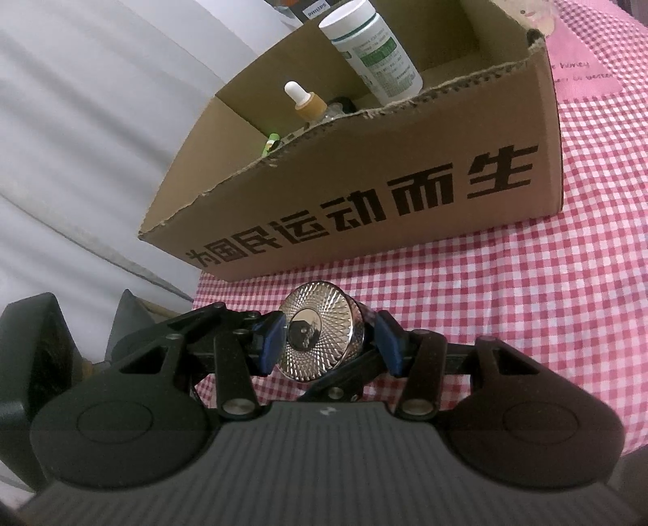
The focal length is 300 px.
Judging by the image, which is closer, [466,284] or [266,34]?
[466,284]

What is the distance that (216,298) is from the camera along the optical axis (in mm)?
326

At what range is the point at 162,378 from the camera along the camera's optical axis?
6.2 centimetres

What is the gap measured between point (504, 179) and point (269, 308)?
0.700ft

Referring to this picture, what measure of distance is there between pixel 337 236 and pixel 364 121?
0.320ft

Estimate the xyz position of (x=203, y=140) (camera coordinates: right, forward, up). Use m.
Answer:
(-0.148, 0.320, 0.129)

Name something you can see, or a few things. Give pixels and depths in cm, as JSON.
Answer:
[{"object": "jar", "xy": [320, 342], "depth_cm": 13.8}, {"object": "white bottle", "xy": [373, 57], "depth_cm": 22.9}, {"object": "dropper bottle", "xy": [304, 101], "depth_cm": 21.0}, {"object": "checked cloth", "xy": [527, 308], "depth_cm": 13.6}, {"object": "box", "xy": [365, 190], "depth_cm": 14.8}]

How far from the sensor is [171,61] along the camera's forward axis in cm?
112.4

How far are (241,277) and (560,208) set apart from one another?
0.909 feet

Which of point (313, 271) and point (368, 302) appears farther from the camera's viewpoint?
point (313, 271)

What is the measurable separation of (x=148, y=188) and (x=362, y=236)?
1.194m

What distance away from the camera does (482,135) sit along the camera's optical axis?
4.06 inches

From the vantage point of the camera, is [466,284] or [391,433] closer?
[391,433]

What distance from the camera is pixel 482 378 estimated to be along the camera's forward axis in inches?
2.63

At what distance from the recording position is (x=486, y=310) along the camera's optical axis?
0.151 m

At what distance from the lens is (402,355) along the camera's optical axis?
9.6 cm

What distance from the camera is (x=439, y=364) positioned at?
77 millimetres

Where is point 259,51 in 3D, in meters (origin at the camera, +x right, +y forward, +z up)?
(-0.347, 1.256, 0.991)
